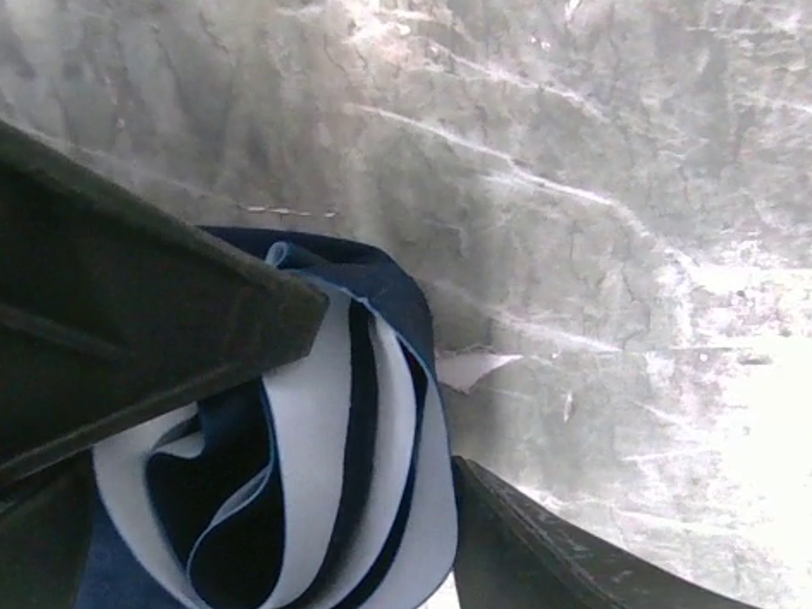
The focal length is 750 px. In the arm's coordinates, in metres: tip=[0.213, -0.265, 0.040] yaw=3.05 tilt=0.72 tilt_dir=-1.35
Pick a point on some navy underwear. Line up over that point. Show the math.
Navy underwear: pixel (327, 484)
Where the gripper would land: (268, 472)
Gap right in the picture: about 0.015 m
Gap up in the picture: about 0.003 m
Picture right, in the arm's axes = (cos(yaw), sin(yaw)) = (cos(3.05), sin(3.05)) = (-0.996, 0.091)
Picture up, in the arm's axes = (-sin(yaw), cos(yaw)) = (-0.091, -0.996)
Move = gap right * picture right + gap up * picture up = 0.015 * (-0.996, 0.091) + 0.003 * (-0.091, -0.996) = (-0.015, -0.002) m
Target = tip + move = (0.213, -0.265) + (-0.015, -0.002) = (0.198, -0.267) m
Length of the move = sqrt((-0.015)^2 + (-0.002)^2) = 0.015 m
Lined up before moving (within 0.02 m)? 0.015 < 0.02, so yes
